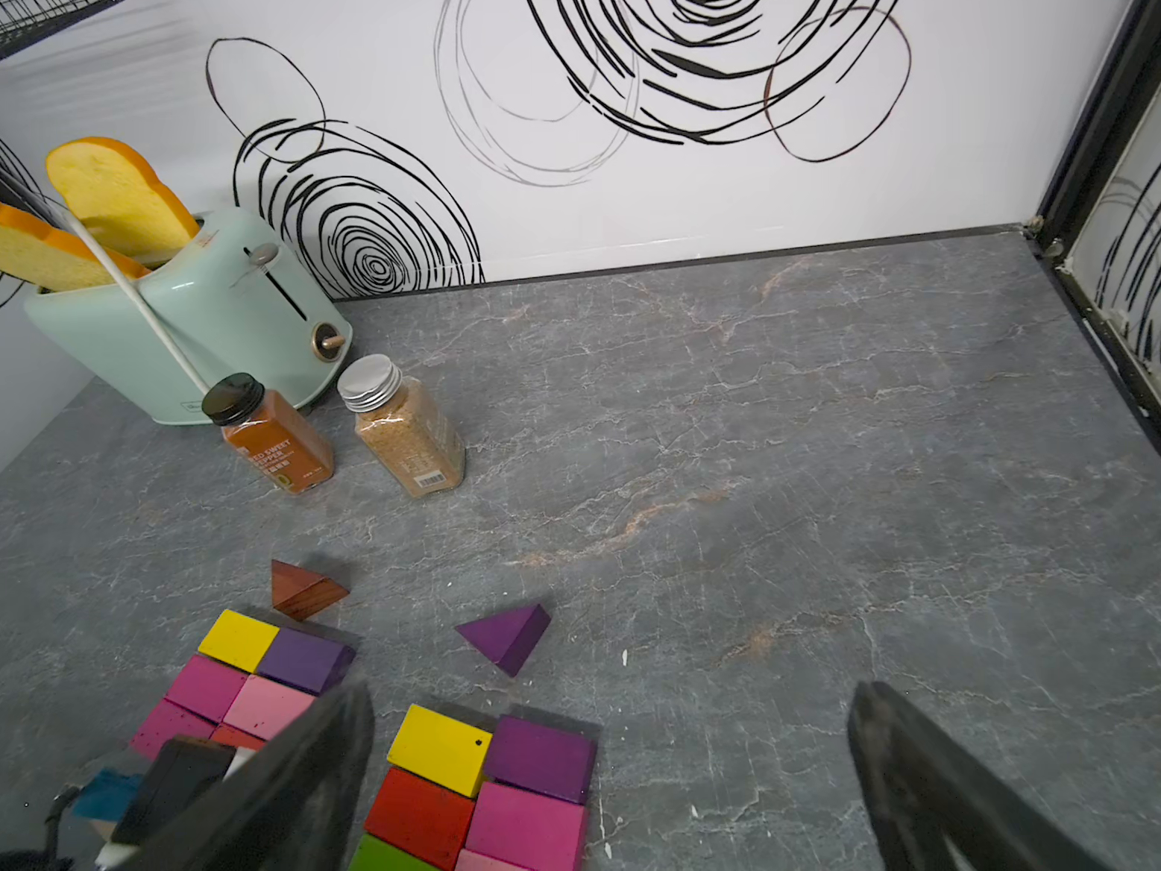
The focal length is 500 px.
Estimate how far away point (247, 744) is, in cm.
32.1
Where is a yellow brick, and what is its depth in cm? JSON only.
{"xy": [439, 748], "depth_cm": 29.6}
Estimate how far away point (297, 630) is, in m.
0.363
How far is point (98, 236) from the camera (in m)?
0.469
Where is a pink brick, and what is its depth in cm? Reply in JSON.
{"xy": [270, 705], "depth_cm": 33.3}
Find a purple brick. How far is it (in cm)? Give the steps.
Pixel: (538, 757)
Opposite edges: (489, 744), (591, 773)
Size in pixels = √((591 − 489)² + (773 − 744)²) = 106 px
Real size ≈ 6.2 cm
Depth = focal length × real size / size in pixels = 500 × 6.2 / 106 = 29.2 cm
